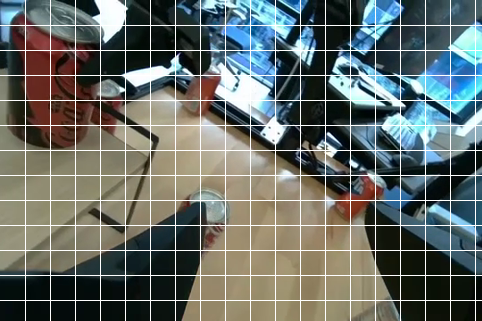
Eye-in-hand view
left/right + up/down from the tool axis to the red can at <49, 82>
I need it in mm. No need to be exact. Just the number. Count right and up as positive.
(-181, +38)
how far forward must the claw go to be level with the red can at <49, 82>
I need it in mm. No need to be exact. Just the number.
145
